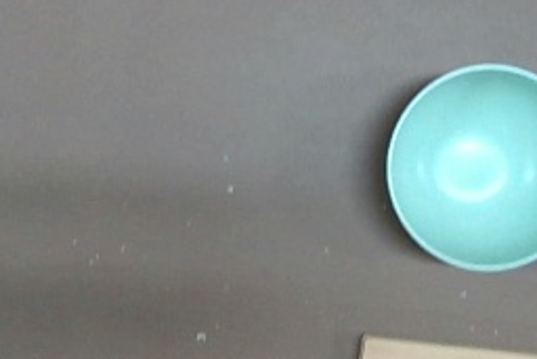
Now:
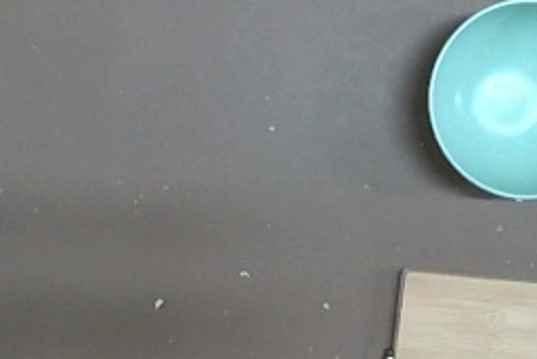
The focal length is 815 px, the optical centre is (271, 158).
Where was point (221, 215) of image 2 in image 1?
[178, 276]
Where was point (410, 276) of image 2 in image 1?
[369, 341]
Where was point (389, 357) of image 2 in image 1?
out of view
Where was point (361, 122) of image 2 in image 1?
[322, 184]
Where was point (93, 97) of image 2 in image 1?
[49, 155]
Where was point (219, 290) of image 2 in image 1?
[175, 353]
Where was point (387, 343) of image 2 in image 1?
out of view
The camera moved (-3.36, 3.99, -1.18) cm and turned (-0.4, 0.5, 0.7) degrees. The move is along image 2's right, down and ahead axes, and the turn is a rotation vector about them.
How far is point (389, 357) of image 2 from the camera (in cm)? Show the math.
In image 1: out of view, so can't triangulate
Depth ~ 58.5 cm
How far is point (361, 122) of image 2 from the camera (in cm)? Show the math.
In image 1: (322, 184)
Lens distortion: small
Corrected for the turn = (322, 184) rotated by (0.4, -0.5, -0.7) degrees = (315, 178)
Shift in y = 178 - 122 = 56 px
Pixels from centre = 178 - 158 = 20 px
Depth = (focal length * move down - pixels from centre * move ahead) / shift = (815 * 3.99 - 20 * (-1.18)) / 56 = (3251.85 - (-23.6)) / 56 = 3275.45 / 56 = 58.5 cm
